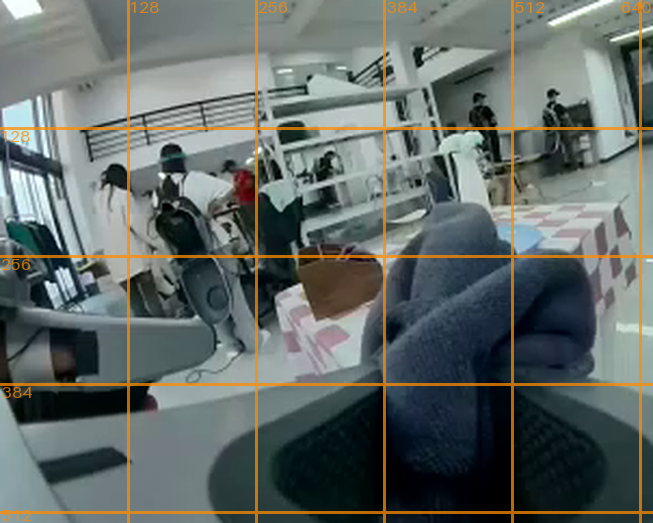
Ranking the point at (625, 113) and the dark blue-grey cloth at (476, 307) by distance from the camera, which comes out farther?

The point at (625, 113)

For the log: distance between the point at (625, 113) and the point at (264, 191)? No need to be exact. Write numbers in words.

Five hundred sixty-eight centimetres

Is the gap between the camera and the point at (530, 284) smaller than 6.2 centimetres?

No

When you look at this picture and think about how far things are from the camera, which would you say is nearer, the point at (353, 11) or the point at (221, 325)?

The point at (221, 325)

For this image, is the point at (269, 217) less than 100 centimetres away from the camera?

No

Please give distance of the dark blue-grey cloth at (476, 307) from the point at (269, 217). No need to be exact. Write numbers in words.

Two hundred sixty centimetres

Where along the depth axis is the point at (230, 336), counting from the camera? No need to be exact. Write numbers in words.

Two hundred fifty-eight centimetres

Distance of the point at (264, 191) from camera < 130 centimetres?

No

